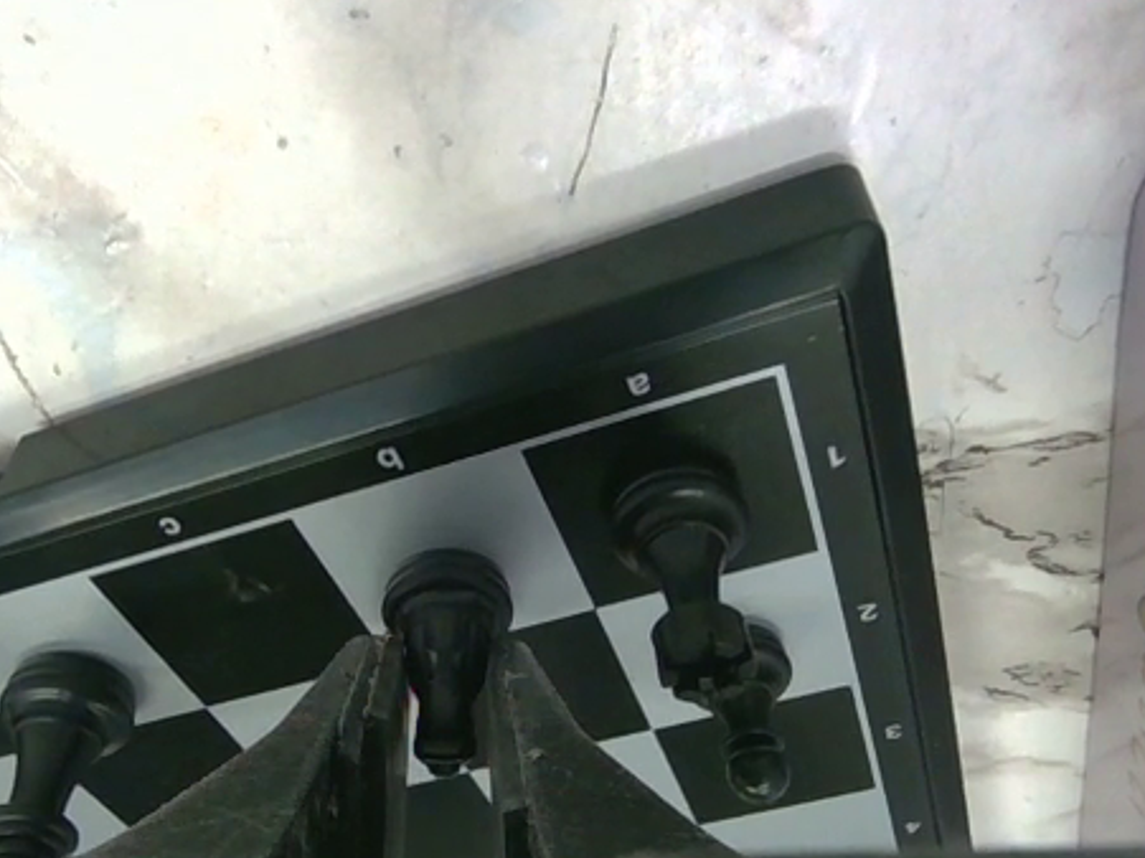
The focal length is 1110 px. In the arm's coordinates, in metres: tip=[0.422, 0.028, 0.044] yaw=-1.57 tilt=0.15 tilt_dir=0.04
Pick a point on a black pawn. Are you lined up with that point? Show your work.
Black pawn: at (443, 610)
Spot straight below the gripper: (444, 656)
Offset right in the image ≈ 0.000 m
Offset up in the image ≈ 0.007 m
Image right, in the arm's axes = (cos(yaw), sin(yaw)) = (cos(-1.57), sin(-1.57)) = (0.001, -1.000)
Image up, in the arm's axes = (-sin(yaw), cos(yaw)) = (1.000, 0.001)
Move = offset right × image right + offset up × image up = 0.000 × (0.001, -1.000) + 0.007 × (1.000, 0.001) = (0.007, 0.000) m
Goal = tip + move = (0.422, 0.028) + (0.007, 0.000) = (0.429, 0.028) m
Length of the move = √(0.007² + 0.000²) = 0.007 m
Lined up (within 0.02 m)? 0.007 < 0.02, so yes
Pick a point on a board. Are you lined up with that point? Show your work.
Board: at (211, 585)
Spot straight below the gripper: (444, 656)
Offset right in the image ≈ -0.032 m
Offset up in the image ≈ 0.006 m
Image right, in the arm's axes = (cos(yaw), sin(yaw)) = (cos(-1.57), sin(-1.57)) = (0.001, -1.000)
Image up, in the arm's axes = (-sin(yaw), cos(yaw)) = (1.000, 0.001)
Move = offset right × image right + offset up × image up = -0.032 × (0.001, -1.000) + 0.006 × (1.000, 0.001) = (0.006, 0.032) m
Goal = tip + move = (0.422, 0.028) + (0.006, 0.032) = (0.428, 0.060) m
Length of the move = √(0.006² + 0.032²) = 0.033 m
Lined up (within 0.02 m)? 0.033 ≥ 0.02, so no
